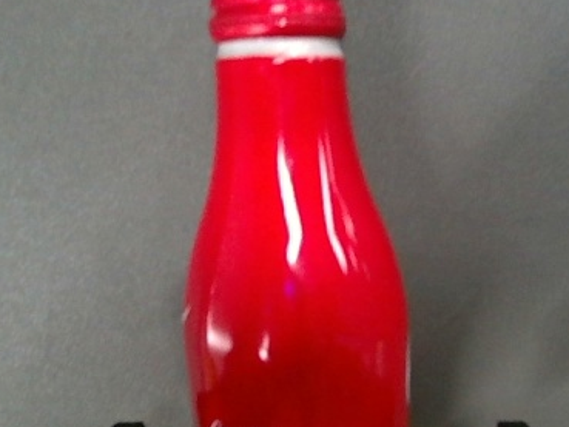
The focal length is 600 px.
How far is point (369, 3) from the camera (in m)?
0.147
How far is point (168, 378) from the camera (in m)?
0.164
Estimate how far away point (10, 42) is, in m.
0.144
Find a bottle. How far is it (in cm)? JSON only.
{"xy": [299, 305], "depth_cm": 10.7}
